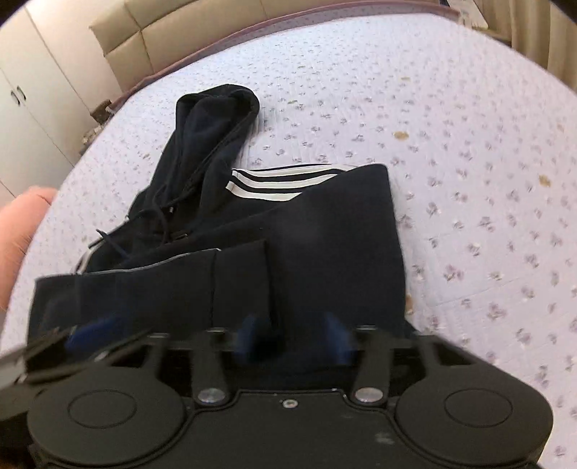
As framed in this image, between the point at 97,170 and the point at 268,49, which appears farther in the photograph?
the point at 268,49

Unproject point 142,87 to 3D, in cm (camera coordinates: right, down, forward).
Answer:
(-80.6, -88.9, 107.5)

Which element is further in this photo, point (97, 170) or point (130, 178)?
point (97, 170)

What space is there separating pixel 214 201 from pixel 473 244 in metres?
0.292

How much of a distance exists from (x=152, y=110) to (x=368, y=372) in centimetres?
101.6

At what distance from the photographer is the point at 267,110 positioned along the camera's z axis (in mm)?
486

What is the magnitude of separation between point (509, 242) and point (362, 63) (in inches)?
22.13

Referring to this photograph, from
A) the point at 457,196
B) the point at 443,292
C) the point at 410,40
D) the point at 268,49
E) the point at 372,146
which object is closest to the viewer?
the point at 443,292

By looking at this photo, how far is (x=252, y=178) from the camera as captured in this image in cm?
33.6

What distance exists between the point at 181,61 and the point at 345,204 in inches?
53.92

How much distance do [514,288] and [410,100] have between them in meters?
0.379

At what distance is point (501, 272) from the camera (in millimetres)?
183

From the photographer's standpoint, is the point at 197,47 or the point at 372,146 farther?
the point at 197,47

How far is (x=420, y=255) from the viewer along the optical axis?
0.216 metres

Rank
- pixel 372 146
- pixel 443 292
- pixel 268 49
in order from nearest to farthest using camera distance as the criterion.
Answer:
pixel 443 292 < pixel 372 146 < pixel 268 49

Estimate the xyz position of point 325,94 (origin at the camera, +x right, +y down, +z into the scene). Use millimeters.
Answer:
(66, -314, 466)

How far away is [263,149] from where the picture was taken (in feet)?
1.333

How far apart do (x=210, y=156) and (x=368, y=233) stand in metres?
0.283

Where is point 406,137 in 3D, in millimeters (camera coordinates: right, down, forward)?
(166, -164, 335)

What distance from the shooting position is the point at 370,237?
20.1 cm

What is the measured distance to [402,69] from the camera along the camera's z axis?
472 millimetres

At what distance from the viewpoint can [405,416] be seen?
49mm

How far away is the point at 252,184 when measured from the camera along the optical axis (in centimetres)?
32.6
